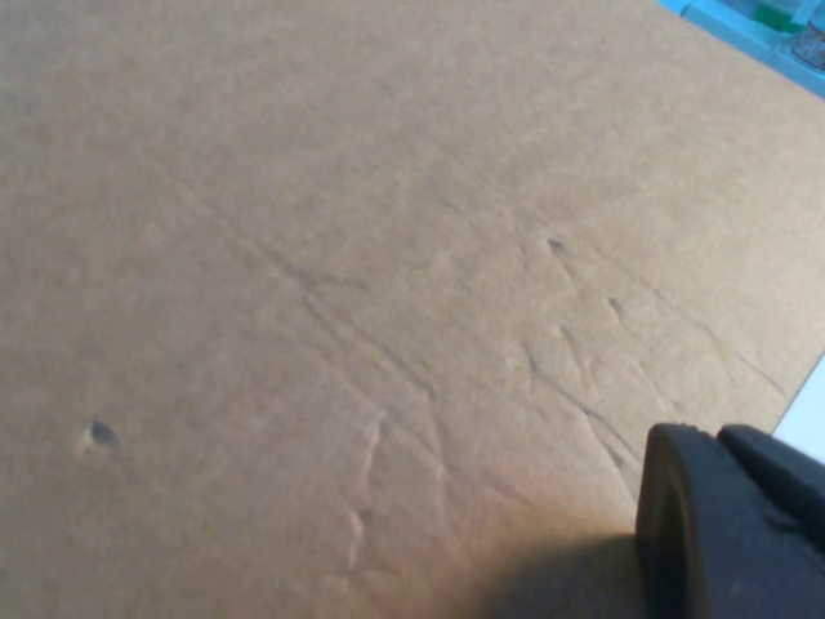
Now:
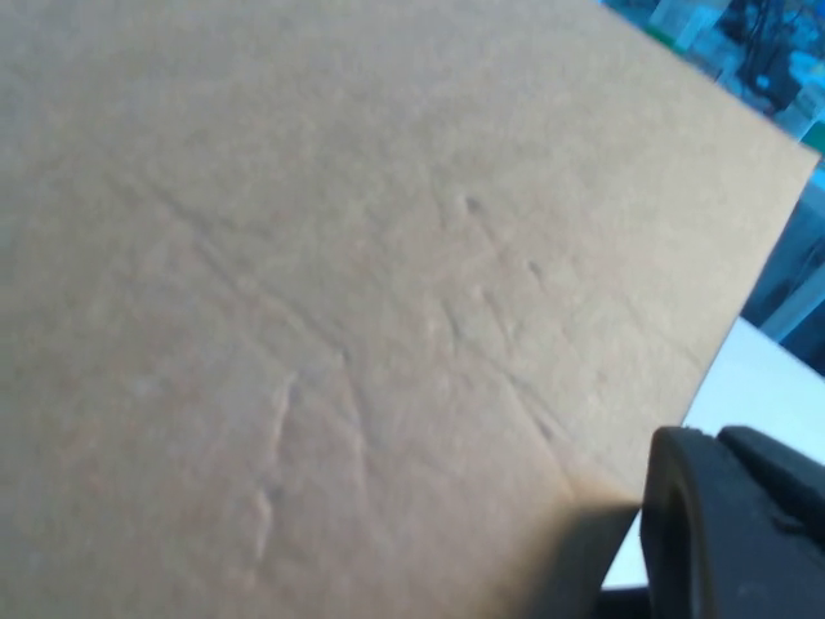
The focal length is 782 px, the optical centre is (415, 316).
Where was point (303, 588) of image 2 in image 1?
[387, 596]
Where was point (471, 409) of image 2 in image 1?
[545, 439]
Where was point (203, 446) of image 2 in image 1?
[305, 473]
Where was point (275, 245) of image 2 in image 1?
[370, 295]
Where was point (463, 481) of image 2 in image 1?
[535, 506]
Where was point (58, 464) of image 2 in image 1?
[191, 488]
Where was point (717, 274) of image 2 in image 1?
[810, 300]
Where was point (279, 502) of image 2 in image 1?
[368, 522]
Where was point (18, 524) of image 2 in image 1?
[160, 537]
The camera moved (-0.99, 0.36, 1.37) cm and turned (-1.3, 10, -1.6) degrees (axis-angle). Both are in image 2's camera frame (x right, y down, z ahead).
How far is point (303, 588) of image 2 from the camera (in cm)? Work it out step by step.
Same point in image 1: (387, 596)
Lens distortion: small
With the camera's turn undone = (387, 596) rotated by (1.3, -10, 1.6) degrees = (241, 579)
Parallax in x = 241 - 303 = -62 px
Pixels from centre = 241 - 415 = -174 px
Depth = (focal length · move right - pixels from centre · move ahead) / parallax = (782 · (-0.99) - (-174) · 1.37) / (-62) = (-774.18 - (-238.38)) / (-62) = -535.8 / (-62) = 8.6 cm
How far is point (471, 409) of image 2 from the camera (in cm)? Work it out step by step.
Same point in image 1: (545, 439)
Lens distortion: small
With the camera's turn undone = (545, 439) rotated by (1.3, -10, 1.6) degrees = (404, 421)
Parallax in x = 404 - 471 = -67 px
Pixels from centre = 404 - 415 = -11 px
Depth = (focal length · move right - pixels from centre · move ahead) / parallax = (782 · (-0.99) - (-11) · 1.37) / (-67) = (-774.18 - (-15.07)) / (-67) = -759.11 / (-67) = 11.3 cm
